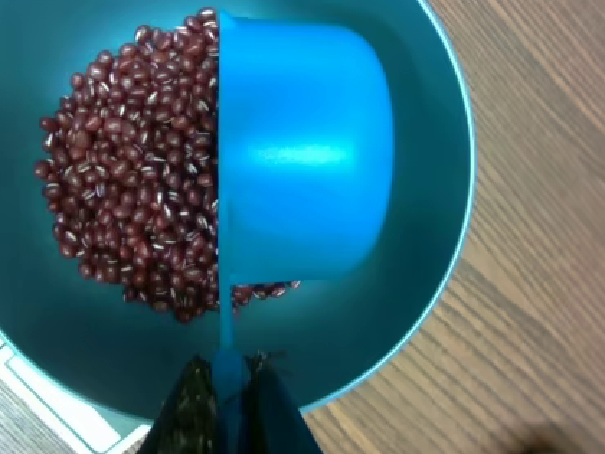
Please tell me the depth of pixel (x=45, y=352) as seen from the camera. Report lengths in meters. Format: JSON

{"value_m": 0.140}

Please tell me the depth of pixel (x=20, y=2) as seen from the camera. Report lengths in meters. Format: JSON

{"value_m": 0.132}

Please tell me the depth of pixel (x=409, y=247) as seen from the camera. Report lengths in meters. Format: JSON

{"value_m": 0.177}

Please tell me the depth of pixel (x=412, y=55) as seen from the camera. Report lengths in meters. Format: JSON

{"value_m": 0.162}

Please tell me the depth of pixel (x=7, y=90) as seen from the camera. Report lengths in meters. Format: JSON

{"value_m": 0.145}

